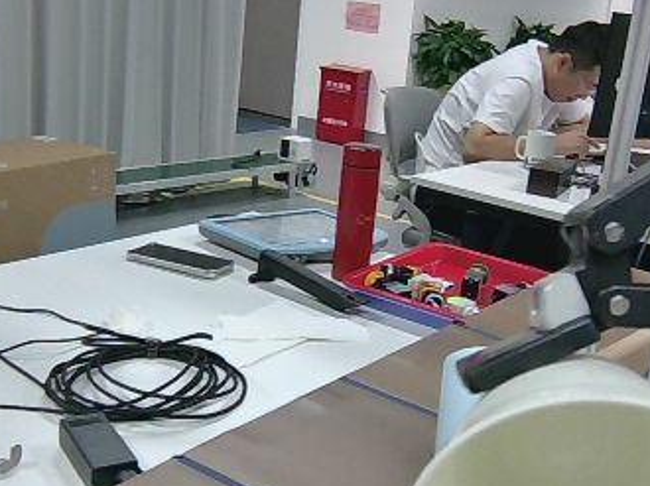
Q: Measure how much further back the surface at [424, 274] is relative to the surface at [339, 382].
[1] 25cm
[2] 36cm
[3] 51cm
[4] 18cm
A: [3]
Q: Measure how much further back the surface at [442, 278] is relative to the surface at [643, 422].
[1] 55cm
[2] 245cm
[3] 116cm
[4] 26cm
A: [3]
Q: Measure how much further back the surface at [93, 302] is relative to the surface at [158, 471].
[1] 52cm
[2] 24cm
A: [1]
